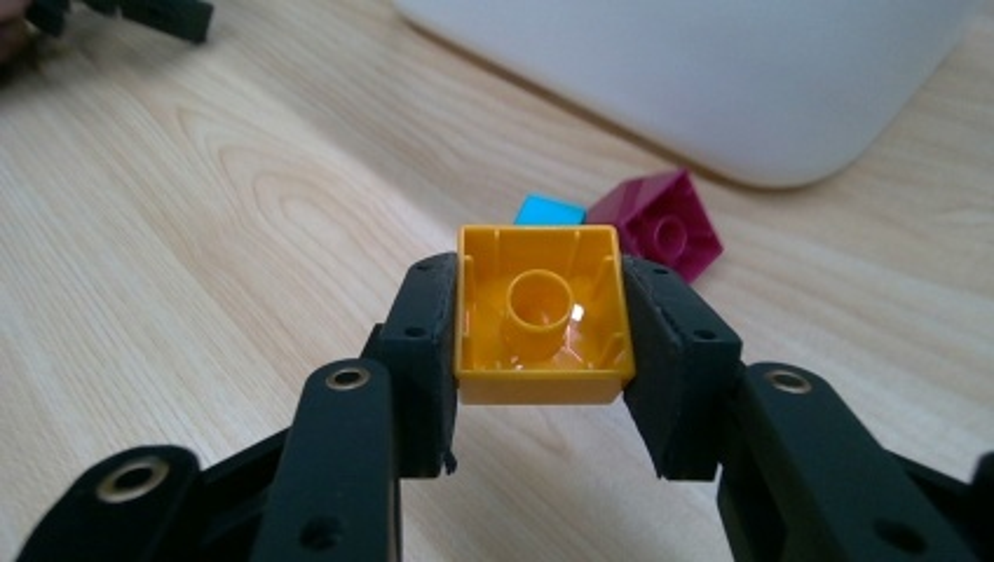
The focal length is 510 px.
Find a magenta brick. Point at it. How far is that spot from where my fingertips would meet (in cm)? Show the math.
Where the fingertips would meet: pixel (536, 310), depth ≈ 11.2 cm
Magenta brick: pixel (652, 209), depth ≈ 16.2 cm
Ahead = object depth - fingertip depth = 16.2 - 11.2 = 5.0 cm
Right of the fingertips ≈ 4.1 cm
Down from the fingertips ≈ -2.9 cm
Total distance = √(ahead² + right² + down²) = √(5.0² + 4.1² + (-2.9)²) = 7.1 cm
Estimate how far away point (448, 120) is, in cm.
23.0
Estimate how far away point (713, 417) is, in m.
0.076
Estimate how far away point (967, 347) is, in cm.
14.9
